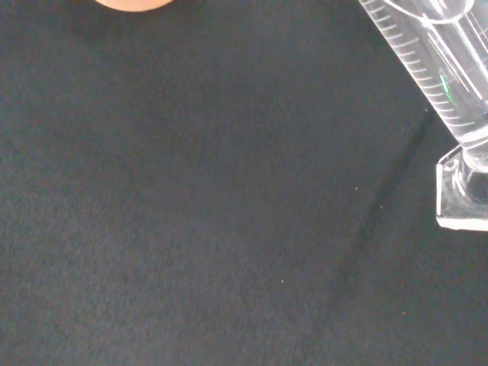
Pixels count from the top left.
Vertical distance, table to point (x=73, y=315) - 0 mm
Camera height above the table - 262 mm
